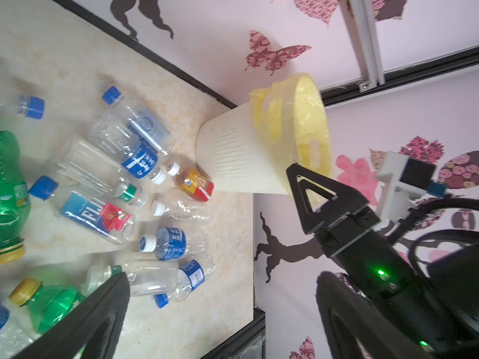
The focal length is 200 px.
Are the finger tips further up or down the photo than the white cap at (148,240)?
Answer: down
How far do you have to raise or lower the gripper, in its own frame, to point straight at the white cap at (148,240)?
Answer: 21.3 cm down
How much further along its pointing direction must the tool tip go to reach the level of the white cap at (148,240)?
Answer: 24.6 cm
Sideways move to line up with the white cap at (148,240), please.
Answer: 14.3 cm left
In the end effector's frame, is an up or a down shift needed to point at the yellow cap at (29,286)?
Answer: down
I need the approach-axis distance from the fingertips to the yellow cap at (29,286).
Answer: 12.1 cm
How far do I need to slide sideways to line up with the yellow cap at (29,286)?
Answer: 26.0 cm left
